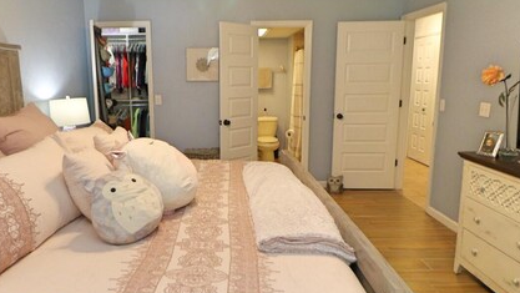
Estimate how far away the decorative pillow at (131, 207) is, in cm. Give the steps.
Endpoints: (124, 171), (124, 244)
Physical span ≈ 30.0 cm
Span in the image = 244 - 171 = 73 px
Focal length ≈ 370 px
Depth = focal length · physical span / span in the image = 370 · 30.0 / 73 = 152.1 cm
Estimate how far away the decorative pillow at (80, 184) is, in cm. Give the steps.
Endpoints: (88, 148), (88, 219)
Physical span ≈ 31.1 cm
Span in the image = 219 - 148 = 71 px
Depth = focal length · physical span / span in the image = 370 · 31.1 / 71 = 162.1 cm
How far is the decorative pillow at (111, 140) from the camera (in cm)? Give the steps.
Endpoints: (95, 148), (132, 134)
Physical span ≈ 22.0 cm
Span in the image = √((132 - 95)² + (148 - 134)²) = 40 px
Depth = focal length · physical span / span in the image = 370 · 22.0 / 40 = 203.5 cm
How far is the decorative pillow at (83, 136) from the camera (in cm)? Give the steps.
Endpoints: (60, 145), (112, 129)
Physical span ≈ 31.6 cm
Span in the image = √((112 - 60)² + (145 - 129)²) = 54 px
Depth = focal length · physical span / span in the image = 370 · 31.6 / 54 = 216.5 cm
